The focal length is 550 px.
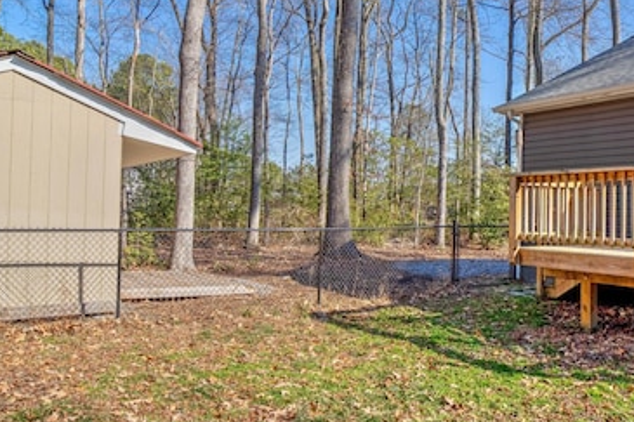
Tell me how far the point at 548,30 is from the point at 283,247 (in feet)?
41.1

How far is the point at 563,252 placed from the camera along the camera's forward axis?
5529 mm

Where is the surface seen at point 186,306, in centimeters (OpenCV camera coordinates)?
(-157, 119, 710)

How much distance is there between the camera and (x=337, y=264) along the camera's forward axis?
9426 millimetres

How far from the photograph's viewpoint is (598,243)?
5.37m

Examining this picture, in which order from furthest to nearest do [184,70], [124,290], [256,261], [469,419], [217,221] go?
[217,221], [256,261], [184,70], [124,290], [469,419]

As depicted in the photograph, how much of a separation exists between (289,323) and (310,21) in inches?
616

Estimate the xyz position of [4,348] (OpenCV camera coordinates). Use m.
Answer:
(-2.77, 1.24, 5.41)

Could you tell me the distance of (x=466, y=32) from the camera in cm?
1981

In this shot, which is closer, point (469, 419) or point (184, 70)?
point (469, 419)

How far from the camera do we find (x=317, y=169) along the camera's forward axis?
17734 millimetres

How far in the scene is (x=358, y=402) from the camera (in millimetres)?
3846

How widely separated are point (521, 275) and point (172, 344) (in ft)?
18.7

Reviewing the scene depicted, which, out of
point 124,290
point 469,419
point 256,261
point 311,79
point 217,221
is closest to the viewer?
point 469,419

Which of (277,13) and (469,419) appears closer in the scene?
(469,419)

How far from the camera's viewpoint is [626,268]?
487 centimetres

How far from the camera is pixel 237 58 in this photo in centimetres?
2382

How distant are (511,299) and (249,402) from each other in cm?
431

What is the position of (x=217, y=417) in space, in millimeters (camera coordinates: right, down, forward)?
(-617, 1336, 3669)

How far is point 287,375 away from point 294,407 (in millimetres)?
671

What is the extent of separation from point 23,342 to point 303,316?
2742 millimetres

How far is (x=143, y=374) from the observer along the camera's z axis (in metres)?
4.60

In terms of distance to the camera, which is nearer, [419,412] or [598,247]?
[419,412]
